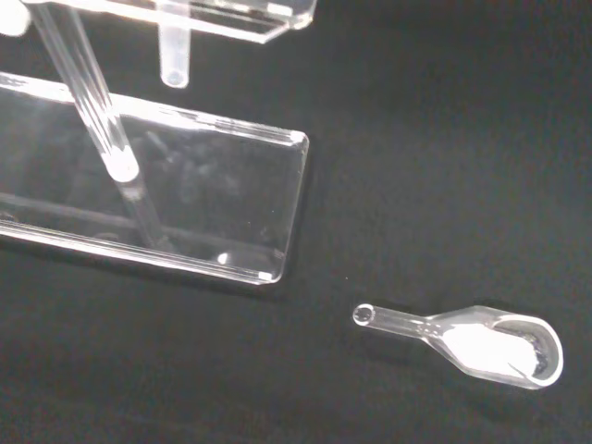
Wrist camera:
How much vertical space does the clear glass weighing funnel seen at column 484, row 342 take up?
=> It's 2.3 cm tall.
